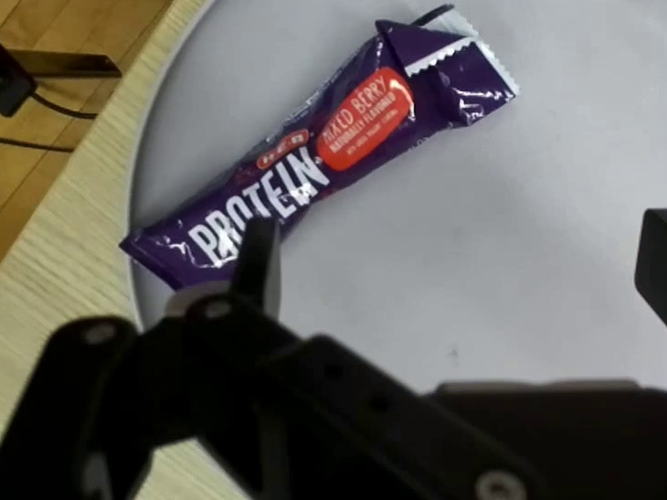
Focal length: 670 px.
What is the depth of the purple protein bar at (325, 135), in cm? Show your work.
Real size: about 15.0 cm
Edge pixels: (133, 257), (479, 39)
Size in pixels = sqrt((479 - 133)^2 + (257 - 39)^2) = 409 px
Depth = focal length * real size / size in pixels = 670 * 15.0 / 409 = 24.6 cm
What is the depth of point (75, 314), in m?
0.276
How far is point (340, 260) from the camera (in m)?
0.258
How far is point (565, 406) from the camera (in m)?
0.095
